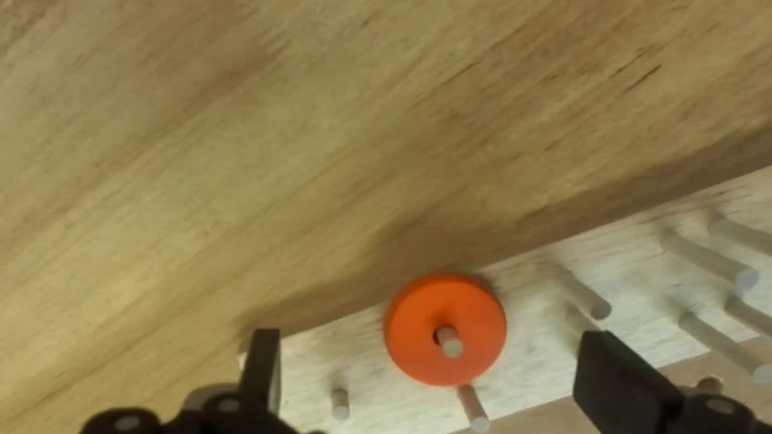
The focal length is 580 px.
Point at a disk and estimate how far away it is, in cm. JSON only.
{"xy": [411, 330], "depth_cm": 18.7}
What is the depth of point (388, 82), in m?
0.175
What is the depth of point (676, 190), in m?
0.181
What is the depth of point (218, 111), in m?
0.178
